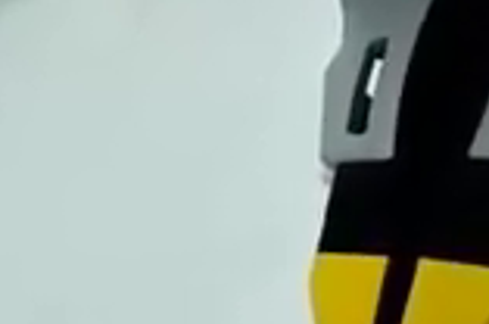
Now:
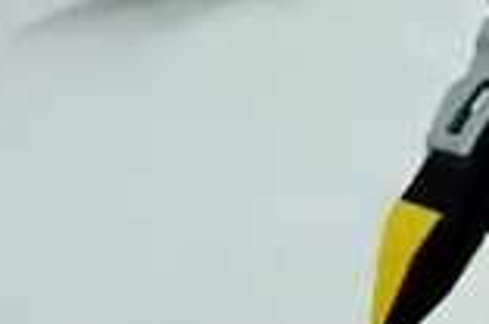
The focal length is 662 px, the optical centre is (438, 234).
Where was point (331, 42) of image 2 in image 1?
out of view
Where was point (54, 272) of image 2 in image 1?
out of view
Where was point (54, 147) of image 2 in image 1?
out of view
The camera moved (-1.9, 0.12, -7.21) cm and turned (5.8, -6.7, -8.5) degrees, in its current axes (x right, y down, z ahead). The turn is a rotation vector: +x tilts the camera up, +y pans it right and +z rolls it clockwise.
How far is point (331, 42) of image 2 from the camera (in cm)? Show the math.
Same point in image 1: out of view, so can't triangulate
Estimated depth: about 60.3 cm
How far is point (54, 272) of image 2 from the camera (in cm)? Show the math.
Same point in image 1: out of view, so can't triangulate
Estimated depth: about 31.1 cm
